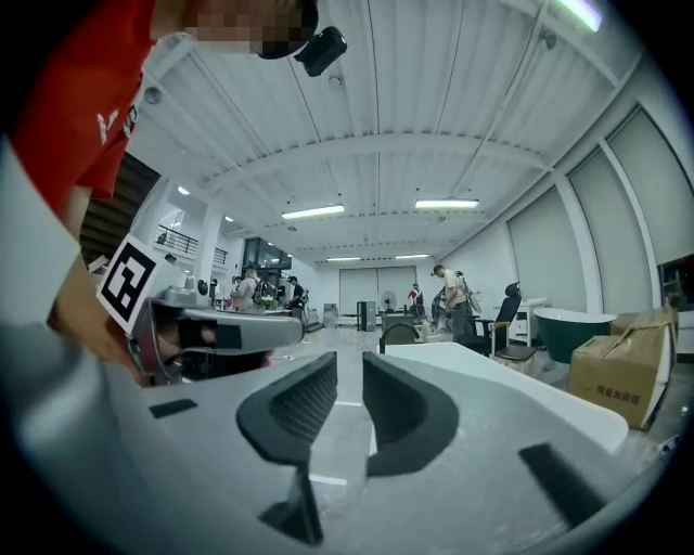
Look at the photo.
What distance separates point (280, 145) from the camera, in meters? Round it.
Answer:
1.78
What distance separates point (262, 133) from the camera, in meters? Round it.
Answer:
1.54
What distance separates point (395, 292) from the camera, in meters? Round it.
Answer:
4.95
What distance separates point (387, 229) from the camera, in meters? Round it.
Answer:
4.18
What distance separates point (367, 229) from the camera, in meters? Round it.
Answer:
4.19
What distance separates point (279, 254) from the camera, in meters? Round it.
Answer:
4.75
